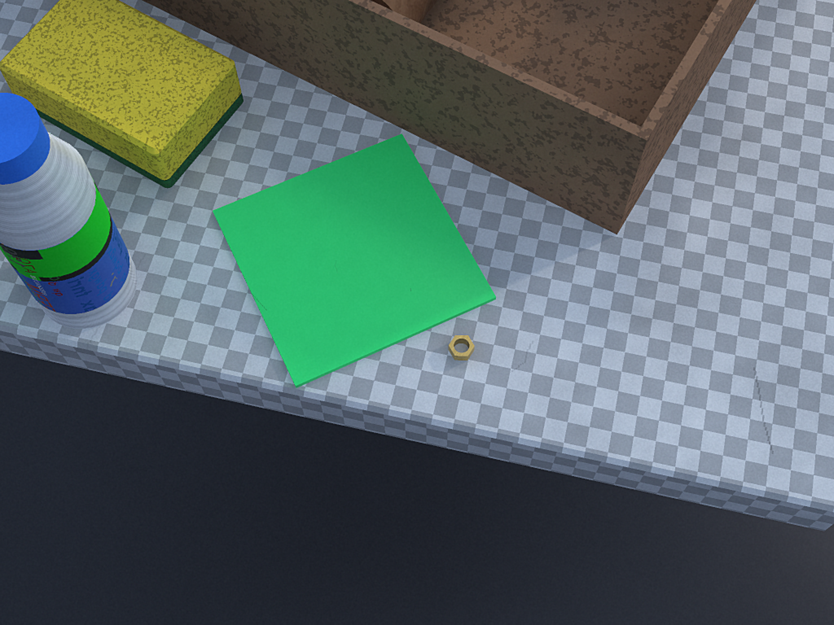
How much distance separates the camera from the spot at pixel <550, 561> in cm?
It's roughly 118.9 cm from the lens.
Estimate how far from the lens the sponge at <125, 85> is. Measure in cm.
I'd say 51.0 cm.
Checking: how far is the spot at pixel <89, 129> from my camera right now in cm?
I'd estimate 51.5 cm.
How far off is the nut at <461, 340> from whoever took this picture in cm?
Approximately 48.6 cm.
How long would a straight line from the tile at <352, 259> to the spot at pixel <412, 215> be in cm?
Estimated: 3.5 cm.
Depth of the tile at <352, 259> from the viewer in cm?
The tile at <352, 259> sits about 50.3 cm away.
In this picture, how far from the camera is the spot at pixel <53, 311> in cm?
Around 48.0 cm.
